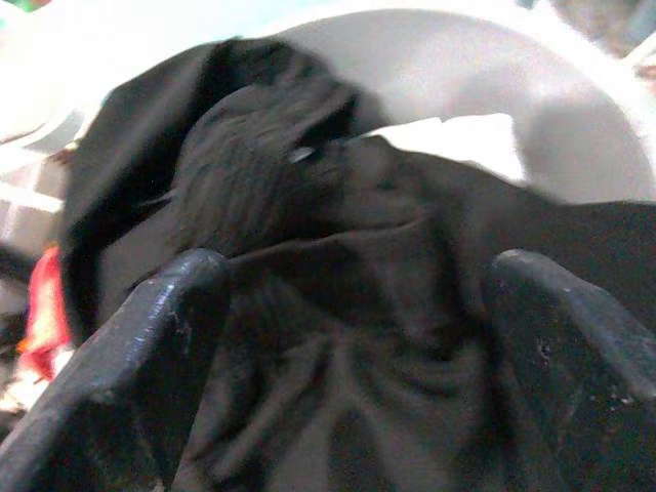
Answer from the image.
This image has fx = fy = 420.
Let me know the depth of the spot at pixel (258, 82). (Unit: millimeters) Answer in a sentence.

The z-distance from the camera to the spot at pixel (258, 82) is 234 mm.

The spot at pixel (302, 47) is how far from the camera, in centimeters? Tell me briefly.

The spot at pixel (302, 47) sits 27.2 cm from the camera.

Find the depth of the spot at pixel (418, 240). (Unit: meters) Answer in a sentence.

The range from the camera to the spot at pixel (418, 240) is 0.159 m.

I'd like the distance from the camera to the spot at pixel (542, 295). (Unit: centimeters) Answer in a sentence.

The spot at pixel (542, 295) appears at a camera distance of 7.8 cm.

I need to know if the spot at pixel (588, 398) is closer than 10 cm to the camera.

Yes

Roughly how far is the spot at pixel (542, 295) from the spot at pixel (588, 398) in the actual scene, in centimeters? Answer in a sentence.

The vector from the spot at pixel (542, 295) to the spot at pixel (588, 398) has a length of 2.0 cm.

